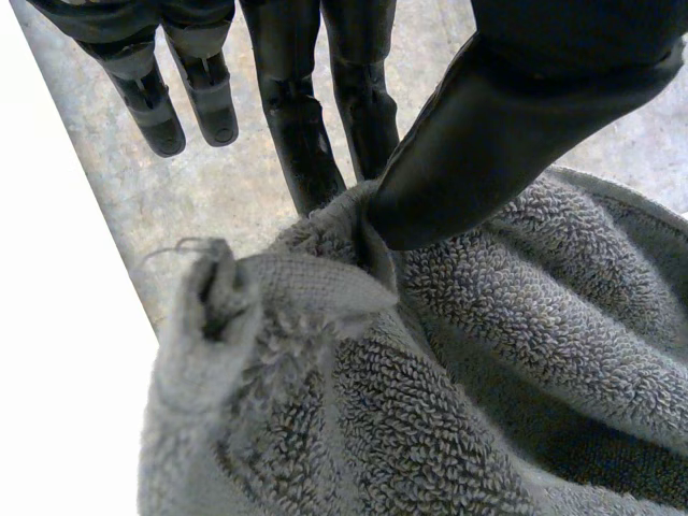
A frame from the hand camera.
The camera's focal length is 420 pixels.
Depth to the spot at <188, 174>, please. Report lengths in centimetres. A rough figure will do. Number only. 61
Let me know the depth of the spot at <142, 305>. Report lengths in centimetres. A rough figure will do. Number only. 63
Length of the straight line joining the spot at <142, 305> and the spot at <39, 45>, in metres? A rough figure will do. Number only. 0.37
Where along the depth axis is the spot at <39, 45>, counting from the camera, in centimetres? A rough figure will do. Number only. 56
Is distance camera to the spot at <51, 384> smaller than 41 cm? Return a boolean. False
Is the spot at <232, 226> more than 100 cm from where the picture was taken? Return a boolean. False
